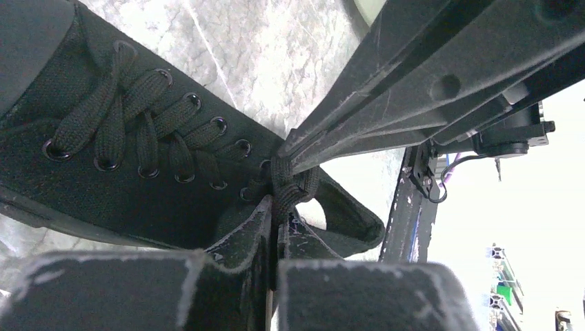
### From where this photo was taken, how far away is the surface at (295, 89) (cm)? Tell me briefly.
26.2 cm.

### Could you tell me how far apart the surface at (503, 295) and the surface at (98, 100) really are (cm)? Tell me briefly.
Around 94.1 cm, point to point.

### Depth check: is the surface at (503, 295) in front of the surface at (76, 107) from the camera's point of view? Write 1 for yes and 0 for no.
0

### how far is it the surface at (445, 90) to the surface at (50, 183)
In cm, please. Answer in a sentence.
That's roughly 14.4 cm.

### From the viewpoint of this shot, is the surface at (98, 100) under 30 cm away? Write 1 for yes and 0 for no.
1

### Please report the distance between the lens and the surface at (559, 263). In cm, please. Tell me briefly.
Maybe 84.0 cm.

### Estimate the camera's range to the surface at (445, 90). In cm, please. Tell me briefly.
Roughly 9.7 cm.

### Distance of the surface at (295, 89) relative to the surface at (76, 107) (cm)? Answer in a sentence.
The distance is about 18.0 cm.

